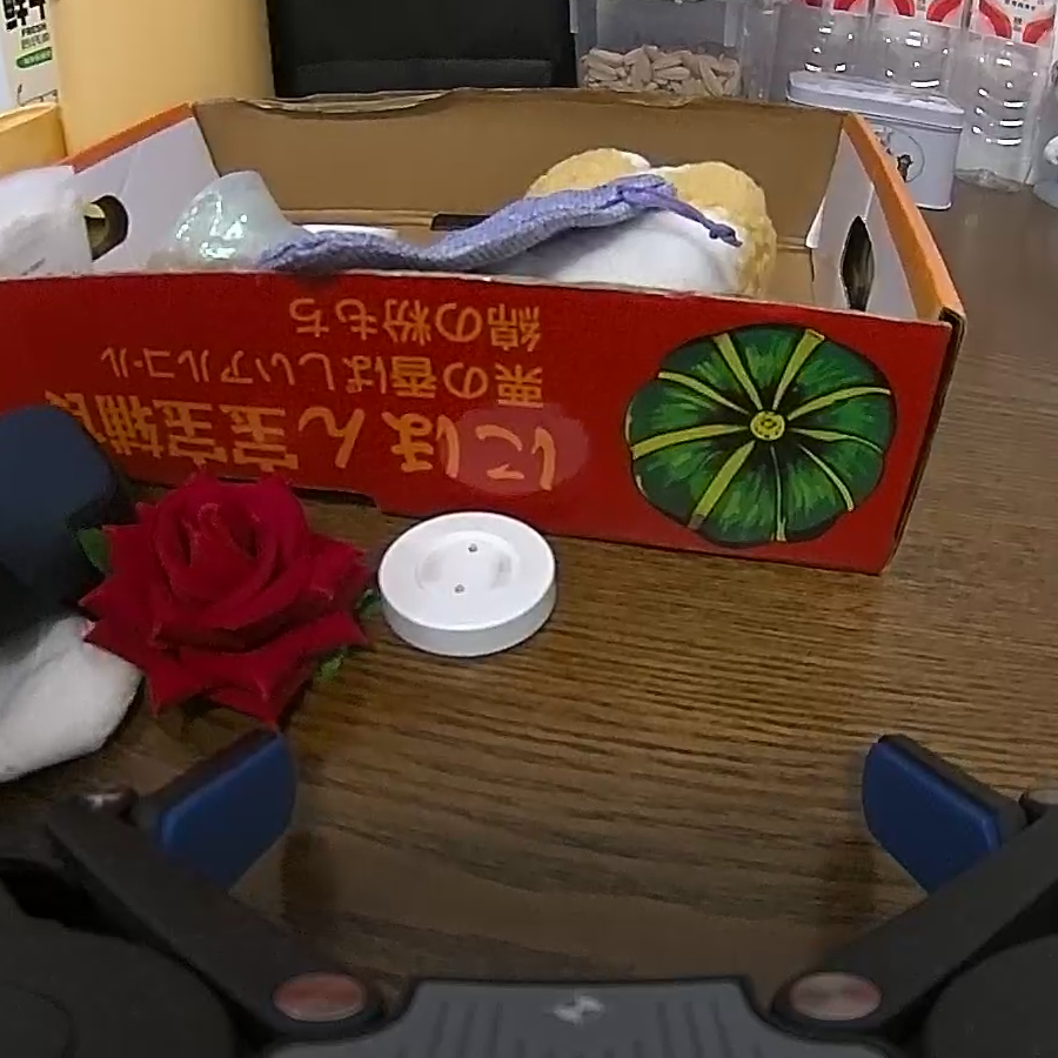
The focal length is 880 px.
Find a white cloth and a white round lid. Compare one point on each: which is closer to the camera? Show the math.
White cloth: at (47, 695), depth ~ 16.0 cm
White round lid: at (464, 584), depth ~ 19.6 cm
Compare the depths: 16.0 < 19.6
Closer: white cloth
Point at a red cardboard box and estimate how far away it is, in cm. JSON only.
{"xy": [765, 430], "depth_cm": 18.9}
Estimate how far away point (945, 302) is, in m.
0.17
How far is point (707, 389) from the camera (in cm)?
18.5
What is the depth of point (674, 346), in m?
0.18
